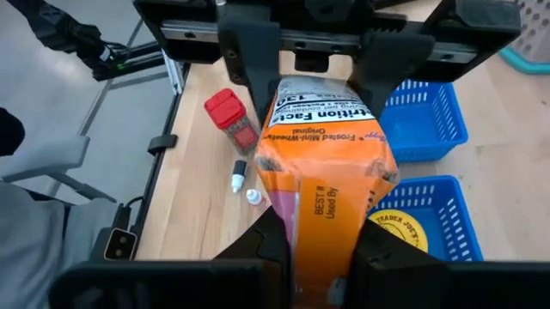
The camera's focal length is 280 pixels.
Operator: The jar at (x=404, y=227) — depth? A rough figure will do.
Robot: The depth is 21 cm.
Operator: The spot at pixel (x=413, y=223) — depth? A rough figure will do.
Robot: The depth is 21 cm.
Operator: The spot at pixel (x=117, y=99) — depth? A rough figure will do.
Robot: The depth is 217 cm.
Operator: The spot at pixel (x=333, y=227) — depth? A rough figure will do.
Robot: The depth is 6 cm.
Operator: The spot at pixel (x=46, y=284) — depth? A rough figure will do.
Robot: The depth is 66 cm.
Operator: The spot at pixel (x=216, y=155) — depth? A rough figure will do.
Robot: The depth is 45 cm.
